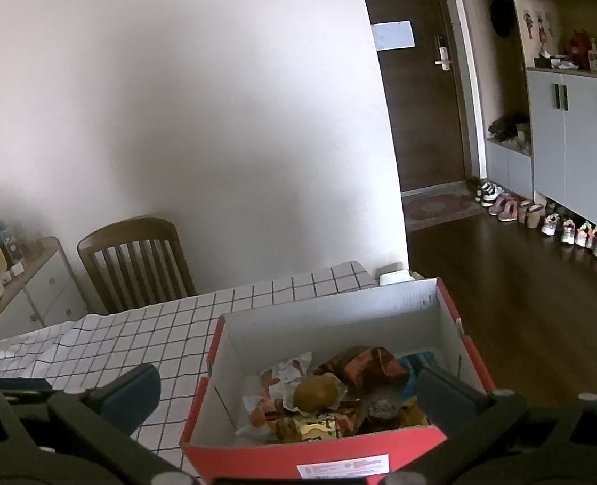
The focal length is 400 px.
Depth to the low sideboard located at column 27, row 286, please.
1.08 m
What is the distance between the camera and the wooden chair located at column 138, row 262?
1.37 m
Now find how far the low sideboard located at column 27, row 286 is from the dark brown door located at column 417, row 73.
2.82 m
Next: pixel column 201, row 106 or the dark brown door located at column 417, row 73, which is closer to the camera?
pixel column 201, row 106
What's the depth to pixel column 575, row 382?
1.14 m
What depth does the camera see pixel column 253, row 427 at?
0.40 m
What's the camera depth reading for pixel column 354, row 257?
1.49 m
